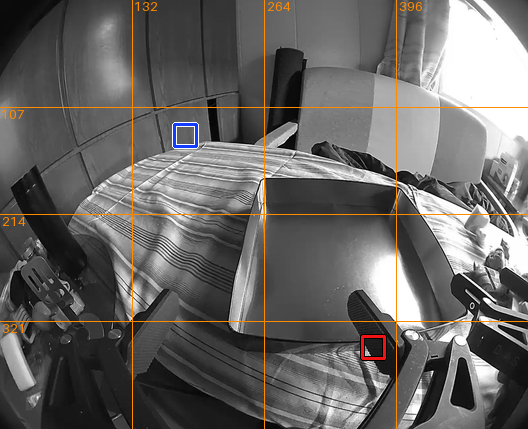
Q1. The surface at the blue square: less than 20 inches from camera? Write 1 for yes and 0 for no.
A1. 0

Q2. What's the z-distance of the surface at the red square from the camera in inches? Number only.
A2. 2.9

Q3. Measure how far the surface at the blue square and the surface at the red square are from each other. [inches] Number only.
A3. 43.0

